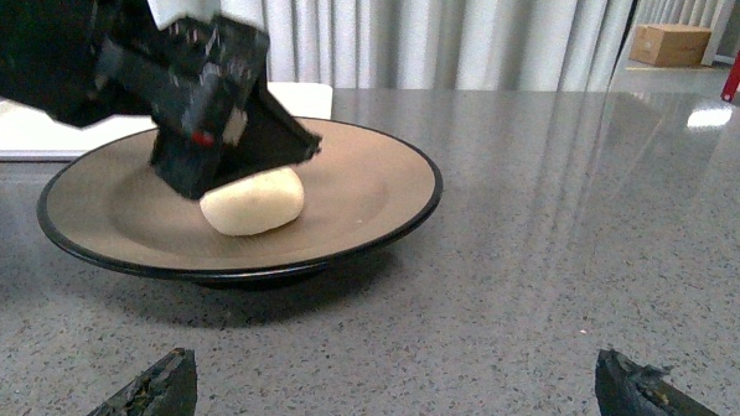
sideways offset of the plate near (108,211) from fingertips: 0.137 m to the left
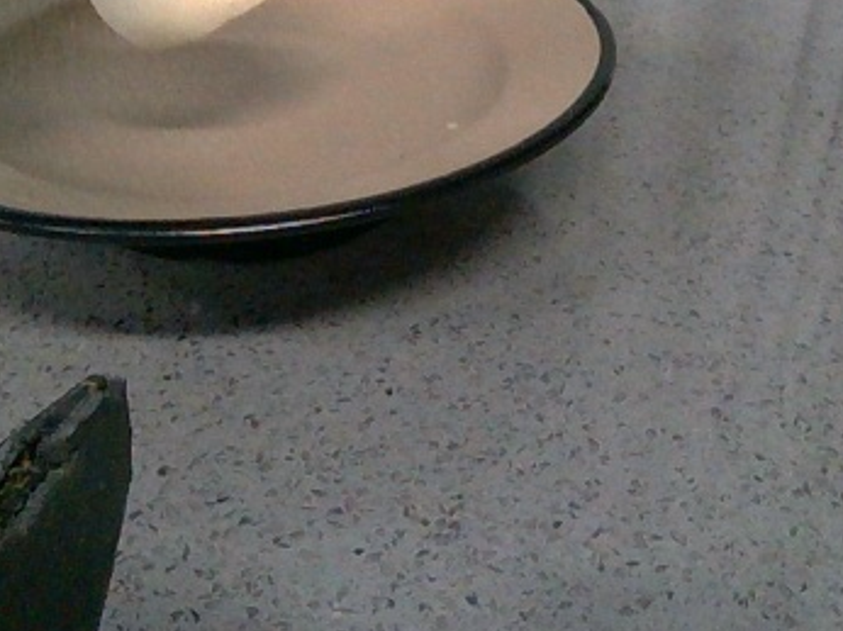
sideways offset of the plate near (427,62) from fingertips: 0.006 m to the left
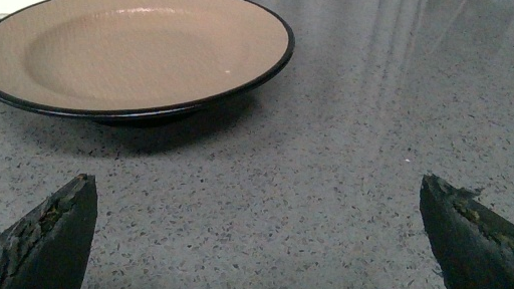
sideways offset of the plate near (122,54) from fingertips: 0.085 m to the left
